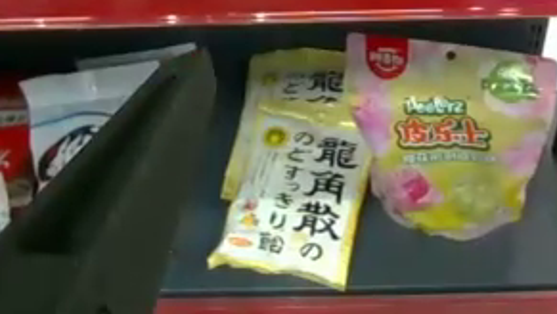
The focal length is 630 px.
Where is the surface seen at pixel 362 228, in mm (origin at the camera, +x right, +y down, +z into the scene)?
(86, 71, 628)

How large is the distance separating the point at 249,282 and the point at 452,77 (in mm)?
273

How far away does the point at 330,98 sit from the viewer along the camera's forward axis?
0.69m

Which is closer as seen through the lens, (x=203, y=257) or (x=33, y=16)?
(x=33, y=16)

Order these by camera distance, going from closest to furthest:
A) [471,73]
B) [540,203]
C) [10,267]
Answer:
[10,267]
[471,73]
[540,203]

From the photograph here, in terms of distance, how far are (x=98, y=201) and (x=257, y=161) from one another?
566 mm

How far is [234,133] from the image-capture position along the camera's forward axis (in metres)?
0.70

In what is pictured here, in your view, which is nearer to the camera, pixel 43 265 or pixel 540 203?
pixel 43 265

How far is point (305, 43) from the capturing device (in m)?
0.72

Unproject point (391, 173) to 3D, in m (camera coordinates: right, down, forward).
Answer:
(0.105, 0.015, 0.571)

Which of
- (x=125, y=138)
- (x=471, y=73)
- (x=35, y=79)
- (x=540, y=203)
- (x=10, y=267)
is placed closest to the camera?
(x=10, y=267)

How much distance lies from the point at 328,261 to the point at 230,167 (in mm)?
146

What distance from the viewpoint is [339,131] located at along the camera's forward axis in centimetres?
66.3

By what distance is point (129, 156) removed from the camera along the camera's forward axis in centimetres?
10.1

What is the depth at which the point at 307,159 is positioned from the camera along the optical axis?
2.142 ft

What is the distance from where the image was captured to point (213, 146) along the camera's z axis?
27.65 inches

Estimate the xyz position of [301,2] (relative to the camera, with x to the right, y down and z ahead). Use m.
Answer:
(0.011, -0.071, 0.286)

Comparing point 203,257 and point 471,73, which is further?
point 203,257

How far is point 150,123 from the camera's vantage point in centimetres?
10.8

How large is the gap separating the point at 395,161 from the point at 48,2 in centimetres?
33.2

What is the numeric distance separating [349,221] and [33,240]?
54.1 centimetres

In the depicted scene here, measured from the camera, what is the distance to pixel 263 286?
610 millimetres

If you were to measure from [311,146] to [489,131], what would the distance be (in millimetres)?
209
